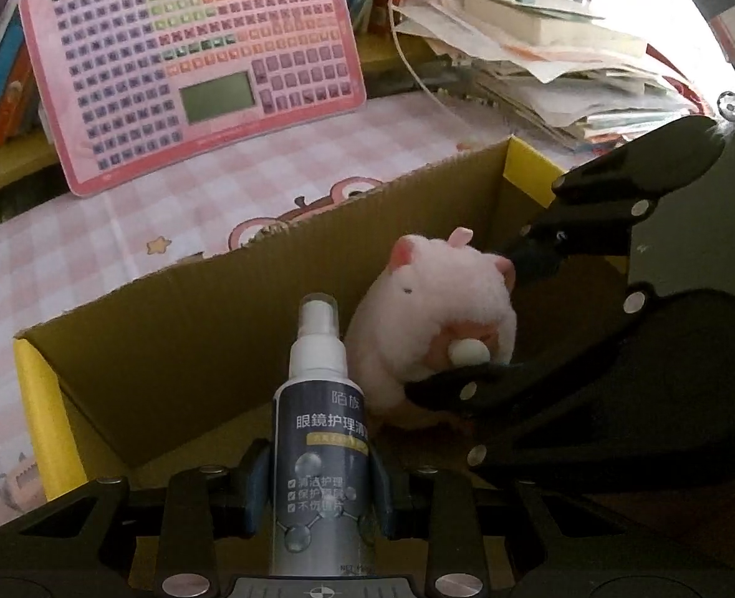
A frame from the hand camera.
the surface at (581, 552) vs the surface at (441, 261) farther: The surface at (441, 261)
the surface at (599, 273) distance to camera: 205 millimetres
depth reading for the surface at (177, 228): 341 millimetres
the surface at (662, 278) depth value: 108 millimetres
